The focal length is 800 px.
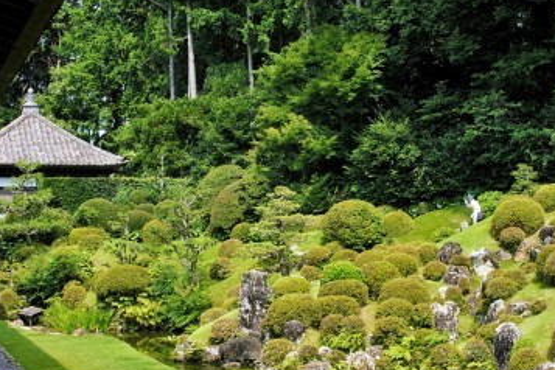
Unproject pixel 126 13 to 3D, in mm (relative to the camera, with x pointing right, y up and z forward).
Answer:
(-8326, 9541, 45569)

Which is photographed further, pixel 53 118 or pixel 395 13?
pixel 53 118

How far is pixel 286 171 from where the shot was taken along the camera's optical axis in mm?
30923

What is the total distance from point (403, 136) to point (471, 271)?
959 cm

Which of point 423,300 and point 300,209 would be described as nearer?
point 423,300

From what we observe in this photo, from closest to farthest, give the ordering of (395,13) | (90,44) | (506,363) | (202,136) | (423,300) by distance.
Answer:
(506,363) → (423,300) → (395,13) → (202,136) → (90,44)

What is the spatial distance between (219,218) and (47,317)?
8915mm

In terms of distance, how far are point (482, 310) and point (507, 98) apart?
11.3 metres

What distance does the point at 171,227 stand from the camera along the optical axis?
26740 mm

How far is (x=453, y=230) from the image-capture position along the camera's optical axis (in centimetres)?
2175

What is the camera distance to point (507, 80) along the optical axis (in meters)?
25.3

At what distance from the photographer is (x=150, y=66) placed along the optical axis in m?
44.8

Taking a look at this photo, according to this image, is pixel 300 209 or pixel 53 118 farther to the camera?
pixel 53 118

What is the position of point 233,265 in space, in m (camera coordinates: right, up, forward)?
(-1.27, -2.37, 23.90)

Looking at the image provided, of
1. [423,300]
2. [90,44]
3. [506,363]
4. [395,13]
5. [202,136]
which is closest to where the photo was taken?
[506,363]

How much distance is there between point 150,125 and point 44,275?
16179mm

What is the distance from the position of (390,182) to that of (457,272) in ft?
31.2

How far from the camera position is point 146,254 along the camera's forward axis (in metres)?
25.5

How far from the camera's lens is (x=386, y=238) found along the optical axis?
71.5ft

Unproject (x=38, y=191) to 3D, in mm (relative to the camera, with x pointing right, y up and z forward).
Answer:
(-8587, -259, 29726)

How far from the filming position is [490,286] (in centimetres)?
1602

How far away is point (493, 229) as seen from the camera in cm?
1873

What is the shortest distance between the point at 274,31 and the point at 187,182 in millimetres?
10489
